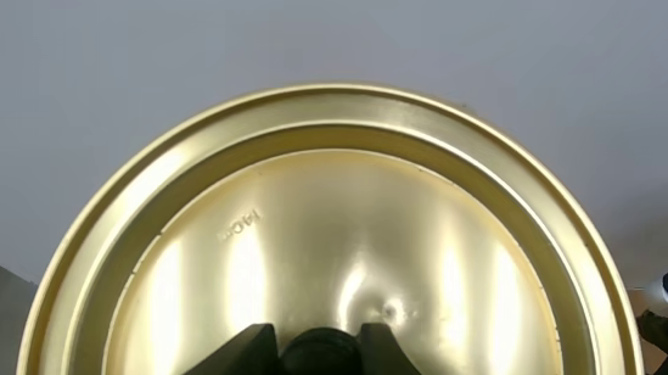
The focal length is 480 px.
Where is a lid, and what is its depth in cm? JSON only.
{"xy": [297, 208], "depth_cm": 14.7}
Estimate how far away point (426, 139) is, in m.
0.140
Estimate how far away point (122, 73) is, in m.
0.274
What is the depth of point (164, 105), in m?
0.295
